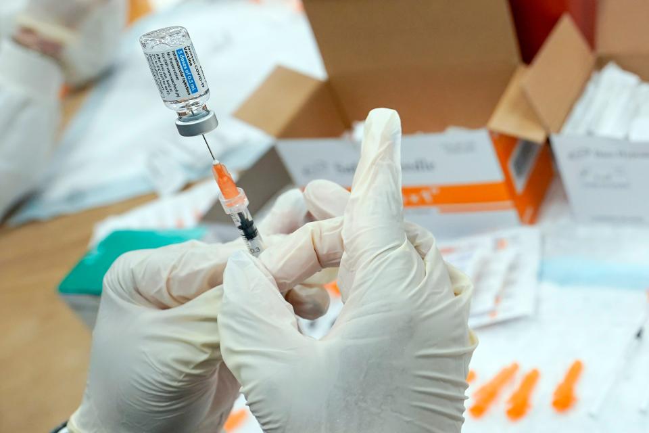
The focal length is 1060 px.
Query: Compare point <520, 303> with the vaccine vial: which one is closer to the camera?
Result: the vaccine vial
Query: Looking at this photo, what's the depth of the grey vial cap in mm?
Result: 334 millimeters
Query: What's the depth to the syringe at <237, 208> in mm?
Result: 349 millimeters
Query: Kindly provide the distance between the syringe at <237, 208> and the vaccine vial at <179, 78>. (Unit: mm)
Result: 47 millimeters
Query: Of the two, point <566, 240> and point <153, 326>, which is closest to the camera?
Result: point <153, 326>
Query: Distance of point <581, 94> from the lens in mm?
Result: 465 millimeters
Query: Distance between point <581, 94> and the grey vial cap at <197, 124> please
(Unit: mm)
Result: 203 millimeters
